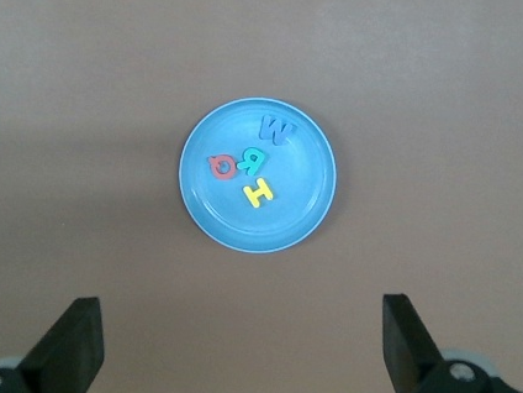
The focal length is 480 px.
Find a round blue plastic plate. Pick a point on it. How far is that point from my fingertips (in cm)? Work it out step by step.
Where the fingertips would meet: at (243, 302), depth ≈ 16.4 cm
Round blue plastic plate: at (257, 166), depth ≈ 61.7 cm
Ahead = object depth − fingertip depth = 61.7 − 16.4 = 45.3 cm
Right of the fingertips ≈ -1.2 cm
Down from the fingertips ≈ -1.1 cm
Distance = √(ahead² + right² + down²) = √(45.3² + (-1.2)² + (-1.1)²) = 45.3 cm
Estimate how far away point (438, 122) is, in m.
0.609
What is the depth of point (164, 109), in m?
0.624
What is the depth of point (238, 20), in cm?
61.0
